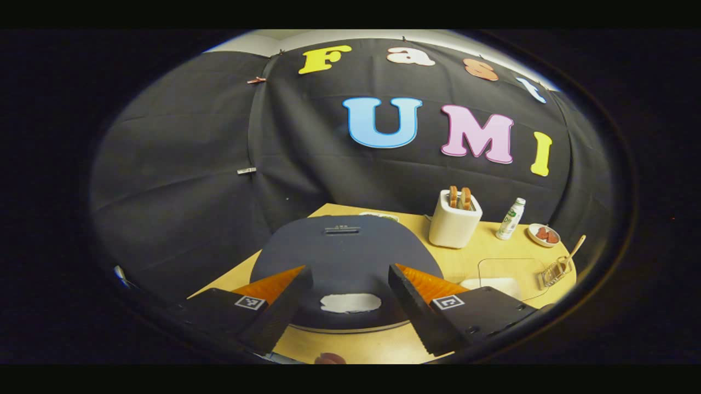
the wooden table @ (470, 255) compared to the point at (430, 99), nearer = wooden table @ (470, 255)
greater camera distance (the white toaster @ (454, 226), the point at (309, 117)) = point at (309, 117)
the point at (363, 122) distance from viewpoint (centimeters) = 67.5
